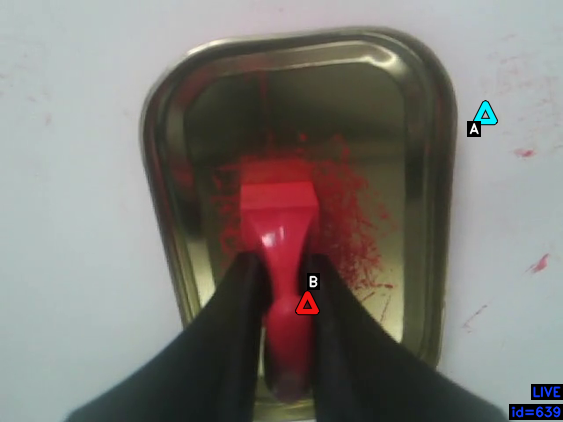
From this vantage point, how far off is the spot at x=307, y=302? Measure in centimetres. 10cm
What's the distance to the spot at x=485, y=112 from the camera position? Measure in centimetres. 13cm
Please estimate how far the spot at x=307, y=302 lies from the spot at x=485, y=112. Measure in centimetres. 8cm
